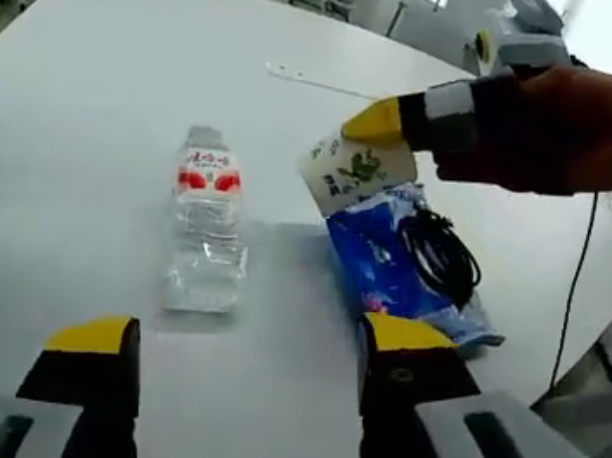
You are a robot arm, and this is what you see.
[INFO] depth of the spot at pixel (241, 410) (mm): 210
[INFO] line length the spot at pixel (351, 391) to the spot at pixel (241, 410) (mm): 81
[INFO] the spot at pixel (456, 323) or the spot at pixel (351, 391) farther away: spot at pixel (456, 323)
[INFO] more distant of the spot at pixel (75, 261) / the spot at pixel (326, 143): spot at pixel (326, 143)
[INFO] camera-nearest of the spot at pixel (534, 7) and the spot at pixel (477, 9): spot at pixel (534, 7)
